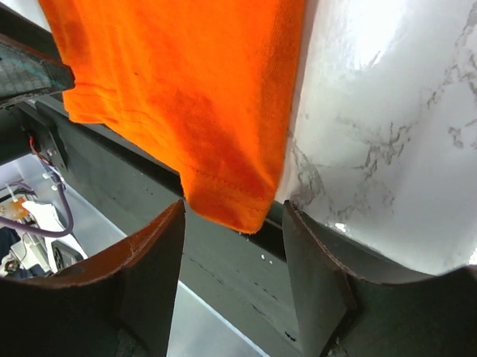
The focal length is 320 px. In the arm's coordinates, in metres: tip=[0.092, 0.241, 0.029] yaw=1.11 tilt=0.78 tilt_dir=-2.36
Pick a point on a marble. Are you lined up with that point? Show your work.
Marble: at (393, 152)
Where the gripper would land if lowered straight down: (242, 202)
Gap right in the picture ≈ 0.055 m
Gap up in the picture ≈ 0.047 m
Picture right, in the arm's axes = (cos(yaw), sin(yaw)) = (cos(1.11), sin(1.11)) = (0.445, 0.896)
Picture up, in the arm's axes = (-sin(yaw), cos(yaw)) = (-0.896, 0.445)
Move = gap right × picture right + gap up × picture up = 0.055 × (0.445, 0.896) + 0.047 × (-0.896, 0.445) = (-0.018, 0.070) m
New position = tip + move = (0.092, 0.241) + (-0.018, 0.070) = (0.074, 0.311) m
Distance to move = √((-0.018)² + 0.070²) = 0.072 m
Lined up (within 0.02 m)? 0.072 ≥ 0.02, so no
